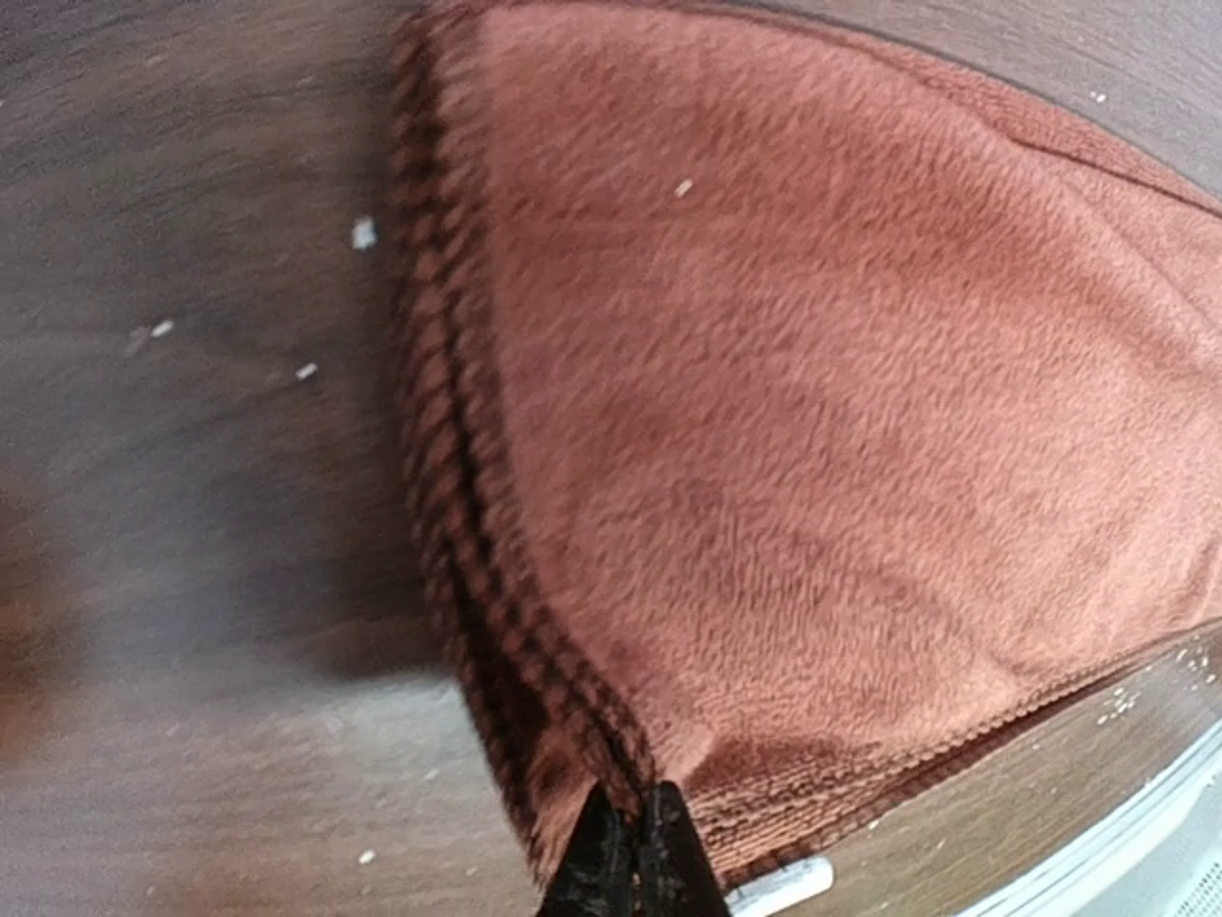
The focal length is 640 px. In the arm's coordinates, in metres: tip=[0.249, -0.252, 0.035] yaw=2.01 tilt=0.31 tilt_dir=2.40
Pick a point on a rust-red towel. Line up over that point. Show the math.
Rust-red towel: at (808, 342)
Spot straight below the gripper: (606, 742)
Error right in the image ≈ 0.038 m
Error up in the image ≈ 0.069 m
Image right, in the arm's axes = (cos(yaw), sin(yaw)) = (cos(2.01), sin(2.01)) = (-0.425, 0.905)
Image up, in the arm's axes = (-sin(yaw), cos(yaw)) = (-0.905, -0.425)
Move = error right · image right + error up · image up = 0.038 · (-0.425, 0.905) + 0.069 · (-0.905, -0.425) = (-0.079, 0.005) m
New position = tip + move = (0.249, -0.252) + (-0.079, 0.005) = (0.170, -0.247) m
Length of the move = √((-0.079)² + 0.005²) = 0.079 m
Lined up already (within 0.02 m)? 0.079 ≥ 0.02, so no
